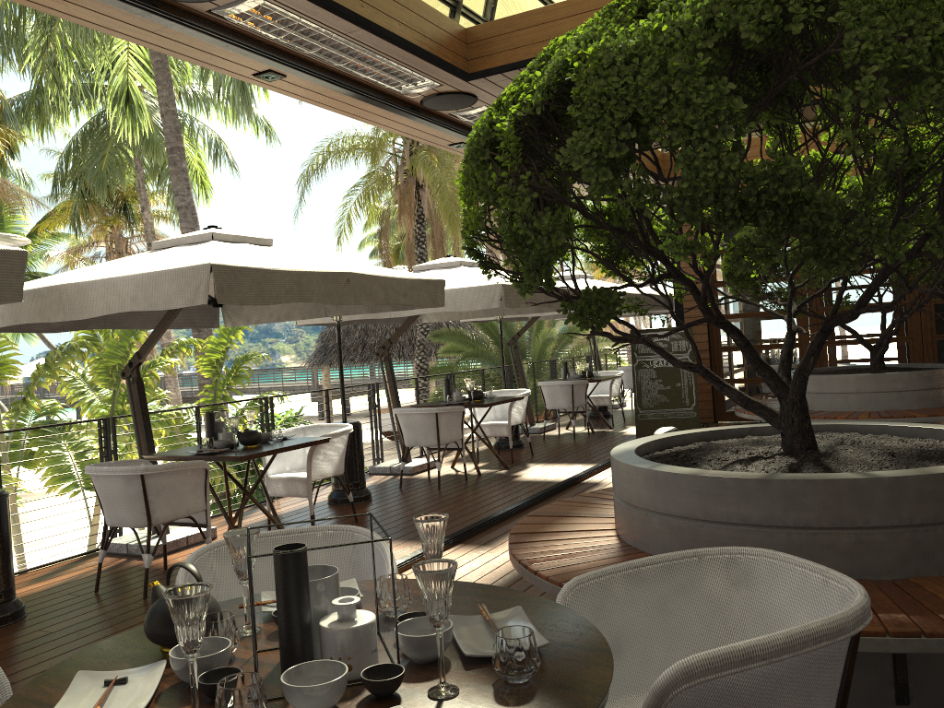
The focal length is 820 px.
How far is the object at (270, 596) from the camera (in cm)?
202.1
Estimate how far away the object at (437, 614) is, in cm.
145.2
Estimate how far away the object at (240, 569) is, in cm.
184.4
